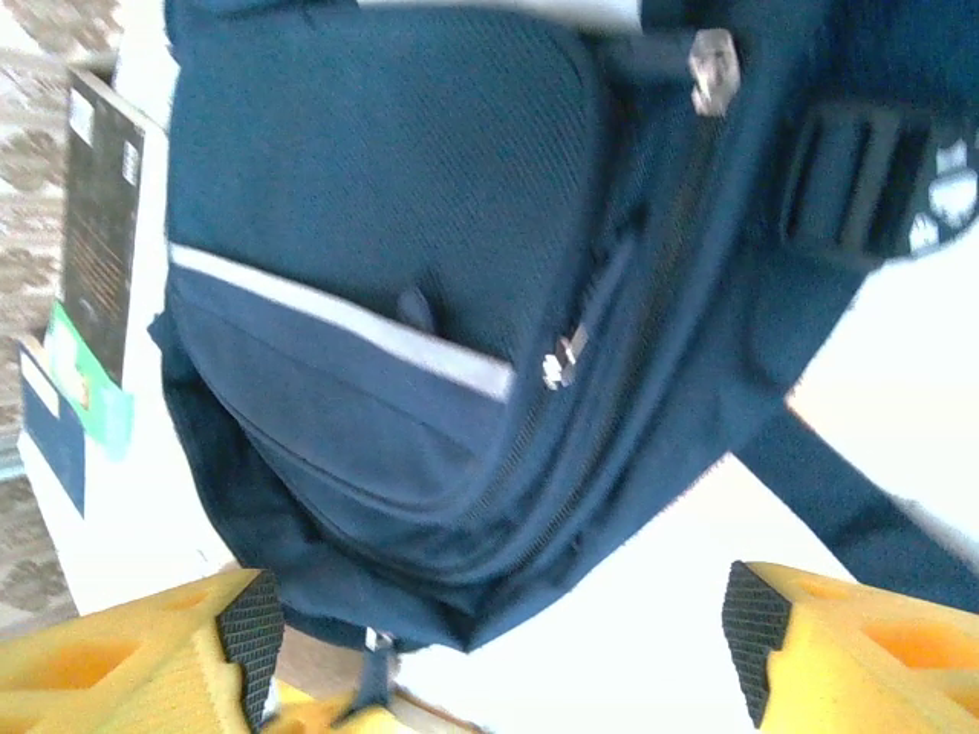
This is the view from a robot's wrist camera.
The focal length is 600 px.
Q: In this photo, would you say the navy fabric at <854, 519> is down or up from the bag at <508, 266>?
1) down 2) up
A: 1) down
Q: From the camera's view, to reach the bag at <508, 266>, which way must the navy fabric at <854, 519> travel horizontally?
1) left 2) right
A: 1) left
Q: Would the fingertips undershoot the navy fabric at <854, 519> if the gripper advanced 3.9 cm?
1) No 2) Yes
A: 2) Yes
